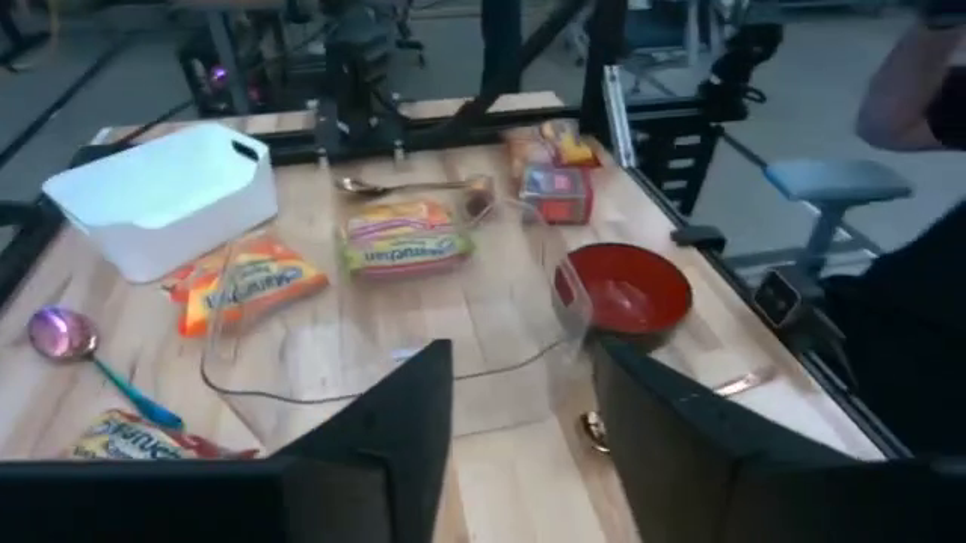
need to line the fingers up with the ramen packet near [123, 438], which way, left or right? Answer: Left.
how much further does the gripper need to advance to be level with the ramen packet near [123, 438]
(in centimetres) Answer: 17.3 centimetres.
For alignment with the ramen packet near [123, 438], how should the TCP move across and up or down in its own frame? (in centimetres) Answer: Left by 25.7 centimetres, down by 15.9 centimetres.
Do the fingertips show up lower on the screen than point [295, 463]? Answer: No.
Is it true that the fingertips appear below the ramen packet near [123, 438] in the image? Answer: No.
